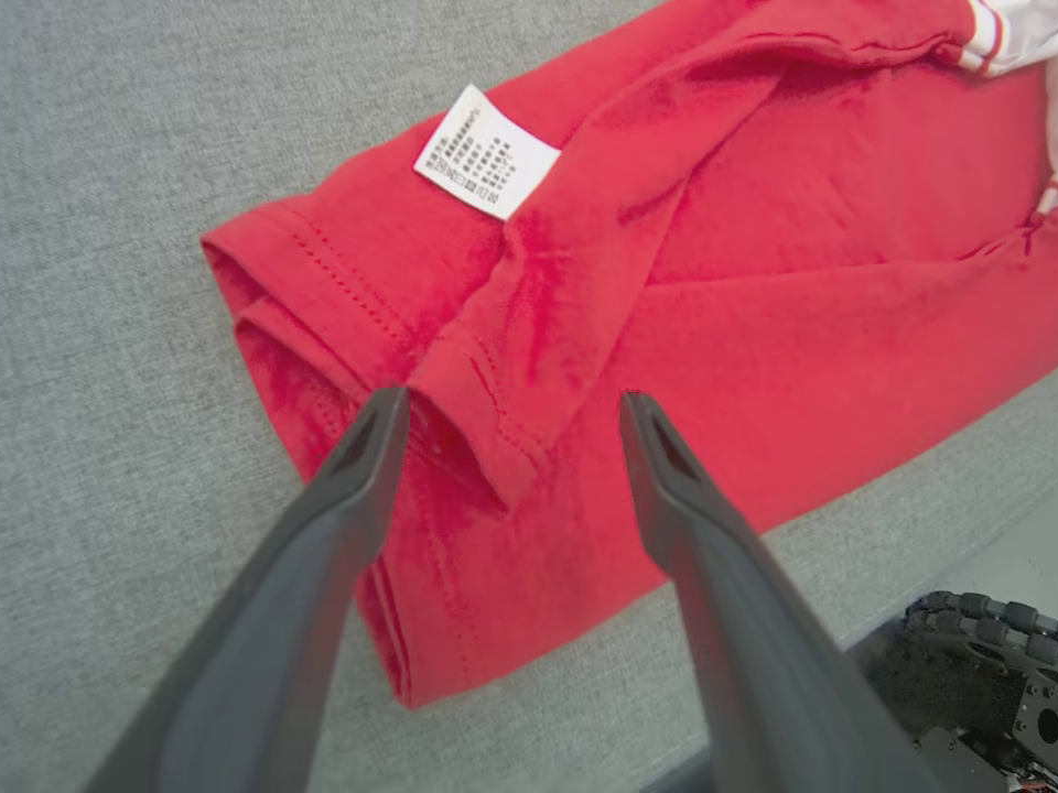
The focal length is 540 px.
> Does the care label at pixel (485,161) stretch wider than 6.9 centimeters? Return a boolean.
False
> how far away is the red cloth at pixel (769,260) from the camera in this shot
17.1 centimeters
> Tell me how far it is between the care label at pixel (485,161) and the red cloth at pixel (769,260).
9.7 centimeters
